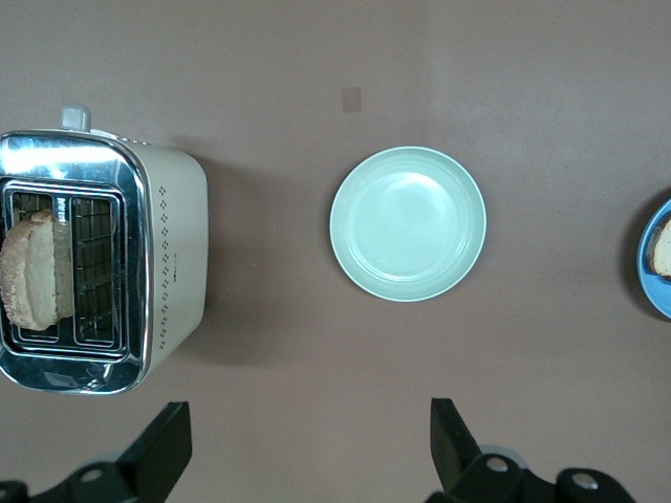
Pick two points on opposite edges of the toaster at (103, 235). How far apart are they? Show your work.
True span ≈ 25.1 cm
Edge pixels: (103, 131), (103, 393)
Span in the image = 393 − 131 = 262 px
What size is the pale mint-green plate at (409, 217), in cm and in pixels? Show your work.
True span ≈ 20.0 cm
Edge pixels: (330, 224), (485, 224)
Span in the image = 485 − 330 = 155 px
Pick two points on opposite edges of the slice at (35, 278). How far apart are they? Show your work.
True span ≈ 9.7 cm
Edge pixels: (32, 217), (38, 331)
Span in the image = √((38 − 32)² + (331 − 217)²) = 114 px
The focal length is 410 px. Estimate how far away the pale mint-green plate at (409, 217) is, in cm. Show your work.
Depth = focal length × true span ÷ span in the image = 410 × 20.0 ÷ 155 = 52.9 cm
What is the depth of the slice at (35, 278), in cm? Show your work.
Depth = focal length × true span ÷ span in the image = 410 × 9.7 ÷ 114 = 34.9 cm
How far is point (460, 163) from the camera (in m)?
0.526
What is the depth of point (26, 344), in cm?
38.0
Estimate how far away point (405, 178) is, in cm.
52.1
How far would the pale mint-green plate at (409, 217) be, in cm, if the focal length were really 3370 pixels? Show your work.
Depth = focal length × true span ÷ span in the image = 3370 × 20.0 ÷ 155 = 434.8 cm
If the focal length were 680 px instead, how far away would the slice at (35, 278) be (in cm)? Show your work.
Depth = focal length × true span ÷ span in the image = 680 × 9.7 ÷ 114 = 57.9 cm
